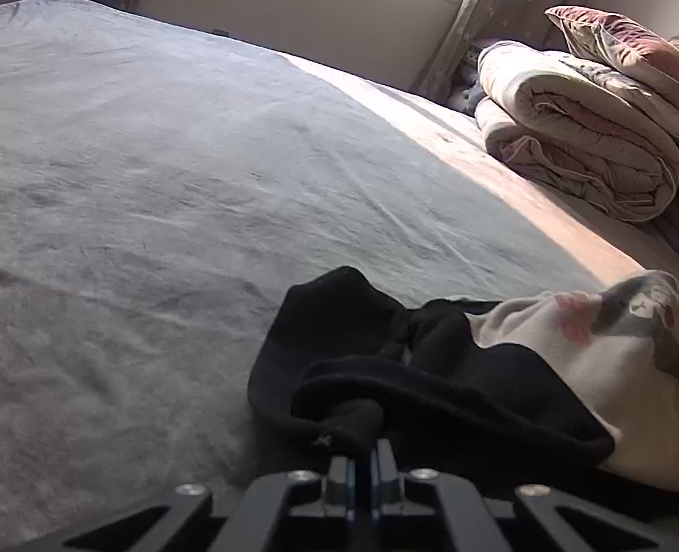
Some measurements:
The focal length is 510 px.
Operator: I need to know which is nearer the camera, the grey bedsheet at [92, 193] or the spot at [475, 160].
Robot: The grey bedsheet at [92, 193].
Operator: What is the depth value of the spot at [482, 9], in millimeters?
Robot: Approx. 2150 mm.
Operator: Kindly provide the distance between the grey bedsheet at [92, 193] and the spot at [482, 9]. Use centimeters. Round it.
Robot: Approx. 230 cm.
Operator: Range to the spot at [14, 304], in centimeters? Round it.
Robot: Approx. 26 cm.
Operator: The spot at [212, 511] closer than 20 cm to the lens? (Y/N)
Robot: Y.
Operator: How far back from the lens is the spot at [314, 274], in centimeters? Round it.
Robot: Approx. 41 cm.
